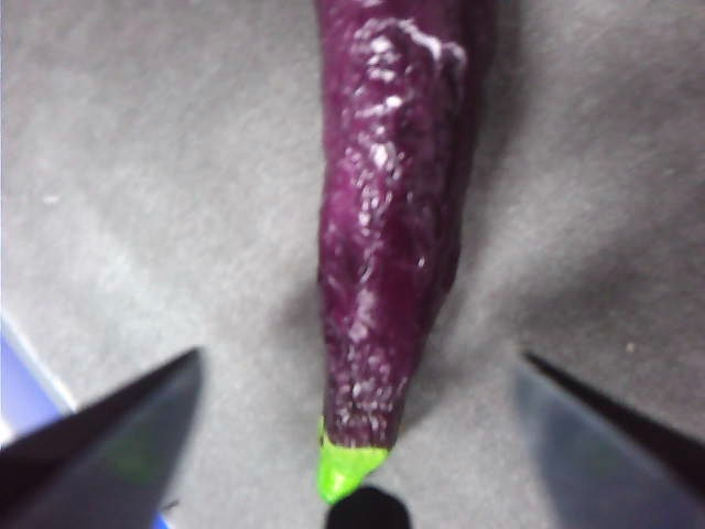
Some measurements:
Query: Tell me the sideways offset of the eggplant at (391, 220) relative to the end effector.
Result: right by 0.5 centimetres
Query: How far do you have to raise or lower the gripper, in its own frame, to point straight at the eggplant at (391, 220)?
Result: up by 4.3 centimetres
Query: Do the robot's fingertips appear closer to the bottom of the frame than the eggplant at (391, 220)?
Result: yes
